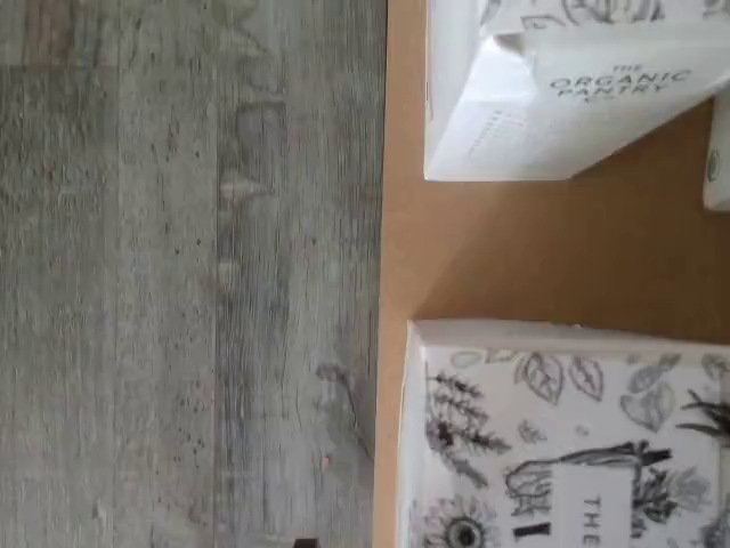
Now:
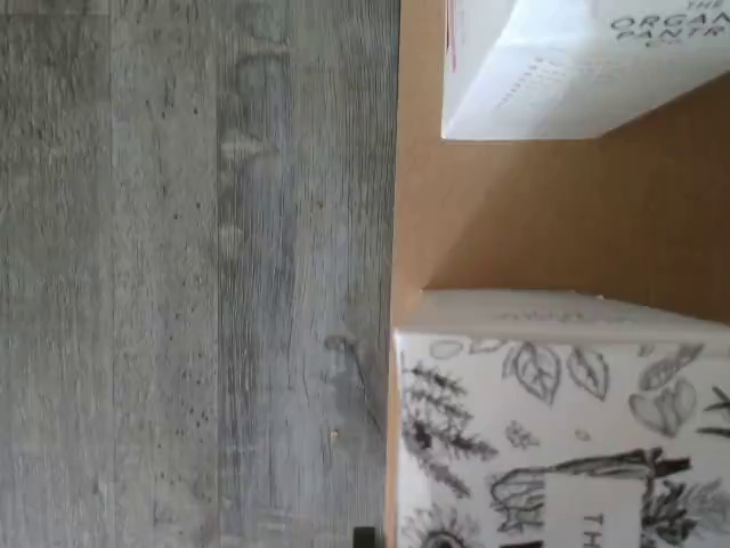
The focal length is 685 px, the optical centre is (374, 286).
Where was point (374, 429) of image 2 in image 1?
[364, 456]
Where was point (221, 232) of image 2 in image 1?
[220, 266]
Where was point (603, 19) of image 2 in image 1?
[544, 80]
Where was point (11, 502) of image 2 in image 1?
[13, 527]
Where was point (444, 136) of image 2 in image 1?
[426, 177]
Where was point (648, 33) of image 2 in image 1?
[584, 91]
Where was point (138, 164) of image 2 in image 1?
[143, 204]
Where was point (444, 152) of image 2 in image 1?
[427, 192]
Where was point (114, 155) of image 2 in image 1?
[120, 195]
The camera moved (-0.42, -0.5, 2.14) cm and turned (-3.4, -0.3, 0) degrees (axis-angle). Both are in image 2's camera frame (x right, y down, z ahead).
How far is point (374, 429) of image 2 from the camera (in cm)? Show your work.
In image 1: (364, 456)
Lens distortion: small
Corrected for the turn = (364, 456) rotated by (3.4, 0.3, 0) degrees = (368, 413)
Shift in y = 413 - 429 = -16 px
Pixels from centre = 413 - 286 = 127 px
Depth = (focal length * move down - pixels from centre * move ahead) / shift = (685 * (-0.5) - 127 * 2.14) / (-16) = (-342.5 - 271.78) / (-16) = -614.28 / (-16) = 38.4 cm
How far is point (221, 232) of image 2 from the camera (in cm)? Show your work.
In image 1: (220, 266)
Lens distortion: small
Corrected for the turn = (220, 266) rotated by (3.4, 0.3, 0) degrees = (223, 225)
Shift in y = 225 - 232 = -7 px, too small to triangulate
Depth: about 36.8 cm
